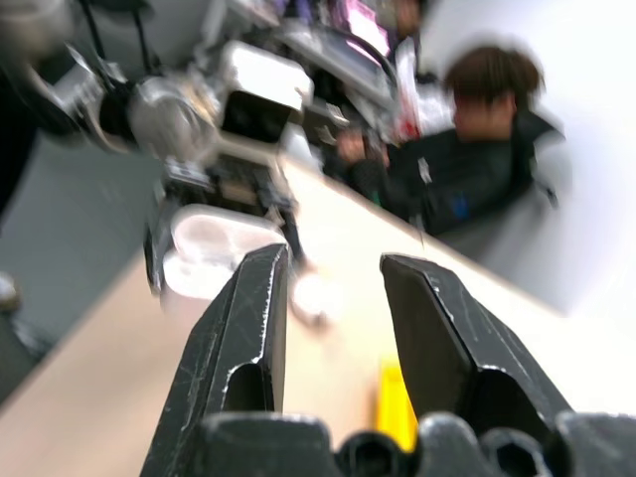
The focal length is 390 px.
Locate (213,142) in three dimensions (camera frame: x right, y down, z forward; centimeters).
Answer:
(-6.1, -5.7, 23.8)

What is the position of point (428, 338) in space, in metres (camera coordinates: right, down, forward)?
(0.021, 0.018, 0.070)

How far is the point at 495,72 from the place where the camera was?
90.4cm

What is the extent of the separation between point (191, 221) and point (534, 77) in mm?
1014

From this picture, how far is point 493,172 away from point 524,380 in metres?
1.013

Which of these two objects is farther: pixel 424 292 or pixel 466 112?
pixel 466 112

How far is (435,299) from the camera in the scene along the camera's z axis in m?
0.070

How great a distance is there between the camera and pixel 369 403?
1.241 feet

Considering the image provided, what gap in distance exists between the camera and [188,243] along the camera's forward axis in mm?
167

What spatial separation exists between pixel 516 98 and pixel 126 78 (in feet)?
2.971

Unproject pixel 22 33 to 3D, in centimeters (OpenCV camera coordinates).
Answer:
(-24.0, -16.8, 32.1)

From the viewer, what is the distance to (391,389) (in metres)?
0.358

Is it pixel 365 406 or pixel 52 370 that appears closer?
pixel 52 370

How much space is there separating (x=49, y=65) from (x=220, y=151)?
0.236m

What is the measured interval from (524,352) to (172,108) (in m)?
0.313

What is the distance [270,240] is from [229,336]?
0.400 ft

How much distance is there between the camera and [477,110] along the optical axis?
962mm

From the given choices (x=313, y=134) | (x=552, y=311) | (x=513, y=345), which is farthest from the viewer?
(x=552, y=311)

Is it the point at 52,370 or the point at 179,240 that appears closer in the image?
the point at 179,240

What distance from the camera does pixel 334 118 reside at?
0.747 feet

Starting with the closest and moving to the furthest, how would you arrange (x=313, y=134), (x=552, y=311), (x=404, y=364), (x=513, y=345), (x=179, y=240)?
(x=513, y=345), (x=404, y=364), (x=179, y=240), (x=313, y=134), (x=552, y=311)

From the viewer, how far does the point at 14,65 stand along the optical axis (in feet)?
1.115

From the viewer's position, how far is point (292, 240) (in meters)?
0.219
